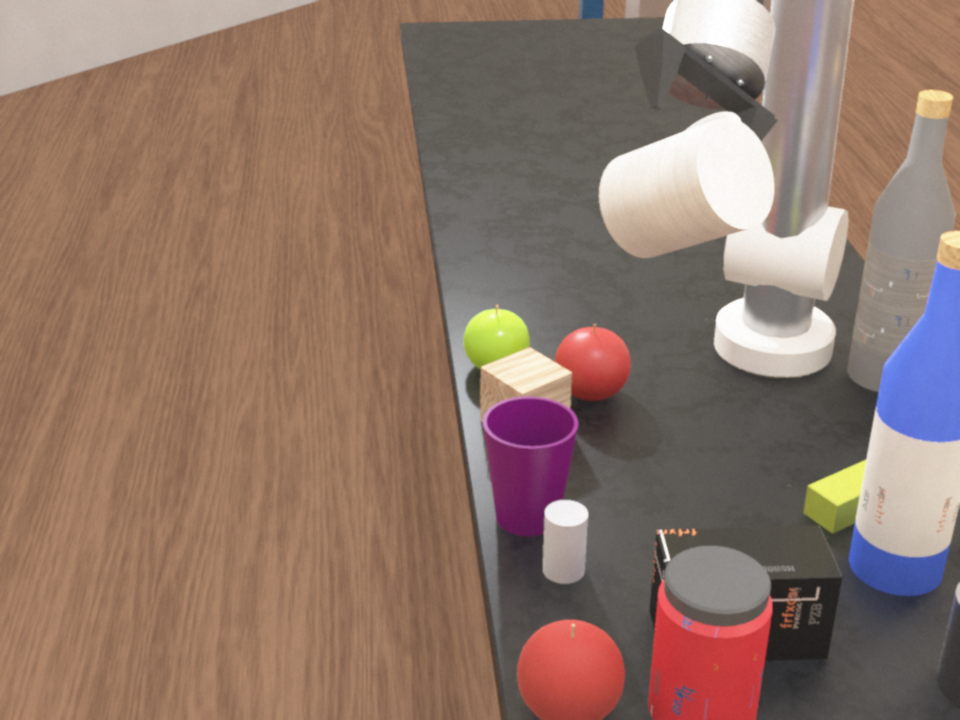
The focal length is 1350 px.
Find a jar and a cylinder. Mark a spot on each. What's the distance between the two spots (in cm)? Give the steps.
Jar: pixel (710, 636), depth ≈ 89.4 cm
Cylinder: pixel (565, 541), depth ≈ 108.4 cm
Difference in the image plane ≈ 9.2 cm
Depth difference = 108.4 - 89.4 = 19.0 cm
Total distance = sqrt(difference in the image plane^2 + depth difference^2) = sqrt(9.2^2 + 19.0^2) = 21.1 cm
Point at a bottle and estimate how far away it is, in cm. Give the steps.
Position in the image: (903, 245)
Edge pixels: (857, 383), (950, 109)
Span in the image = sqrt((950 - 857)^2 + (383 - 109)^2) = 289 px
Real span ≈ 29.3 cm
Depth = focal length * real span / span in the image = 1350 * 29.3 / 289 = 136.9 cm
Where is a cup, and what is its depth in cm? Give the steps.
Position in the image: (528, 467)
Edge pixels: (530, 397), (530, 535)
Span in the image = 535 - 397 = 138 px
Real span ≈ 11.9 cm
Depth = focal length * real span / span in the image = 1350 * 11.9 / 138 = 116.4 cm
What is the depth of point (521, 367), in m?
1.286
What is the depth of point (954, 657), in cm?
97.8
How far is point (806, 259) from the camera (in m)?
1.327
